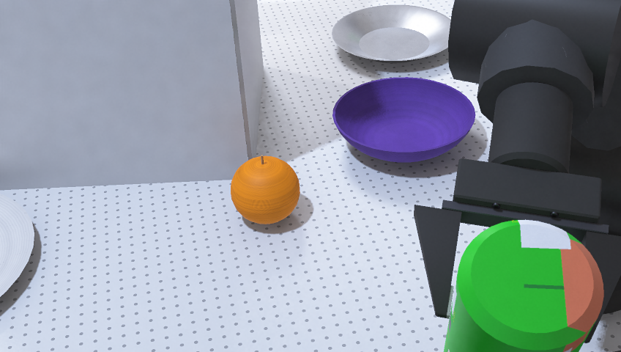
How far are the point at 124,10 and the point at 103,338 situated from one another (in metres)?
0.32

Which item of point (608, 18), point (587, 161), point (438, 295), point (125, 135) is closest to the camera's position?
point (438, 295)

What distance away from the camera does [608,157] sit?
2.226 feet

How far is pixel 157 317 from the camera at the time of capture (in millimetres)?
770

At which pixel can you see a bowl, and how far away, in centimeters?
(403, 118), 101.9 centimeters

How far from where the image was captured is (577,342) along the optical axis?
38.9 centimetres

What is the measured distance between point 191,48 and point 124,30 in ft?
0.23

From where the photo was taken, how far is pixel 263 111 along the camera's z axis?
3.470 ft

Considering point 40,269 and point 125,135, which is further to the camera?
point 125,135

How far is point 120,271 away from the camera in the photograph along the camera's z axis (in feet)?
2.71

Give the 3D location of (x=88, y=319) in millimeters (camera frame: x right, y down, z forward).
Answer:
(-208, 134, 773)

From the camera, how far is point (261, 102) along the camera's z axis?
1077 mm

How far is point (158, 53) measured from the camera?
2.778ft

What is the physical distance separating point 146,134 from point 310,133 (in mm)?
210

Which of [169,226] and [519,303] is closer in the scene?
[519,303]

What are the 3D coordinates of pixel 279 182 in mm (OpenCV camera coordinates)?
(-32, 7, 835)

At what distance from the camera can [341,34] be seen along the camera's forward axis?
1.19 meters

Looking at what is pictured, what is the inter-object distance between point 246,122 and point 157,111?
9.6cm
